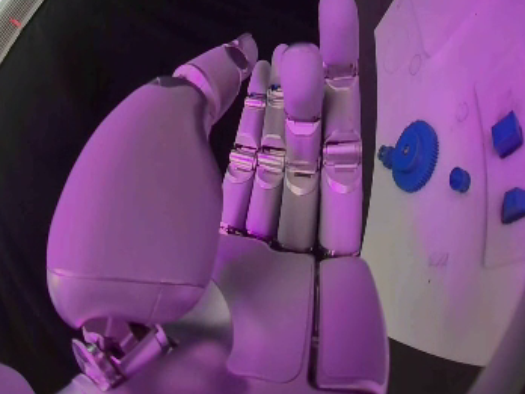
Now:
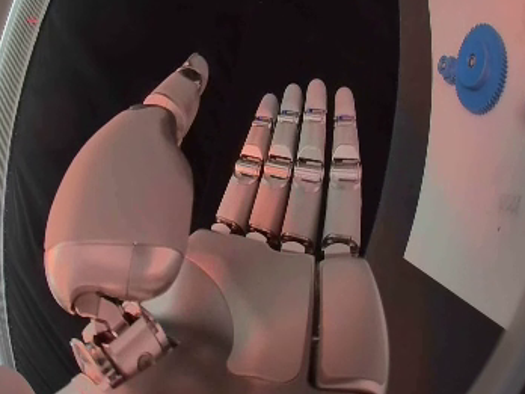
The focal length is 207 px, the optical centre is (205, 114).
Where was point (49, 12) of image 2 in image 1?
[33, 21]
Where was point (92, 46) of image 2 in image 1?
[68, 70]
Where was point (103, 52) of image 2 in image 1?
[77, 80]
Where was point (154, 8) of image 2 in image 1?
[135, 55]
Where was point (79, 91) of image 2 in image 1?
[46, 110]
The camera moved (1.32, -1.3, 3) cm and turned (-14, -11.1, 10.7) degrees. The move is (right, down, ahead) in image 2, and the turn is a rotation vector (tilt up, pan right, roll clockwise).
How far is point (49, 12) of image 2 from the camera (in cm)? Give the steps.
Same point in image 1: (33, 21)
Lens distortion: too large to triangulate
Depth ≈ 100.9 cm
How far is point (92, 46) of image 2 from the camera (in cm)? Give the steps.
Same point in image 1: (68, 70)
Lens distortion: too large to triangulate
Depth ≈ 78.0 cm
